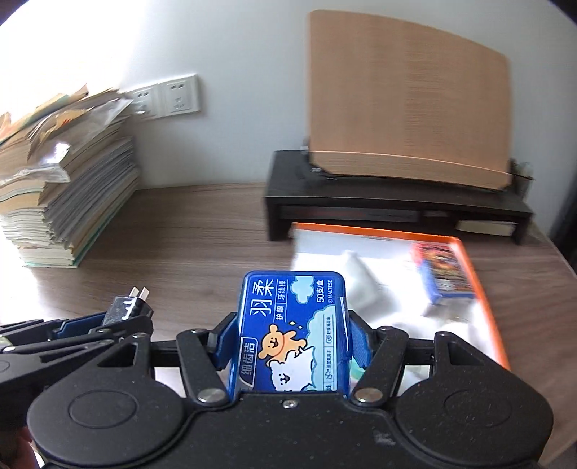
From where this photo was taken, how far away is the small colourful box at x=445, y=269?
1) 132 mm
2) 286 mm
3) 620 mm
2
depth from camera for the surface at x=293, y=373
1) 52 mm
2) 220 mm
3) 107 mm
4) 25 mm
3
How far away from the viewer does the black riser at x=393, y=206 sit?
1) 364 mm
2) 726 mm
1
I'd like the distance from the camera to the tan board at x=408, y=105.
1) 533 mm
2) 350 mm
2
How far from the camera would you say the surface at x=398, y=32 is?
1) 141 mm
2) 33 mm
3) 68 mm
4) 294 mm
4
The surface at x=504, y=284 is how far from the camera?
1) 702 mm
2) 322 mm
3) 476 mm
2
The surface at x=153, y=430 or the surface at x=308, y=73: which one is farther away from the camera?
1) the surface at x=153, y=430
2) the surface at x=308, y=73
2
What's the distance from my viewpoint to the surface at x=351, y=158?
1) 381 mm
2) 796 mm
1
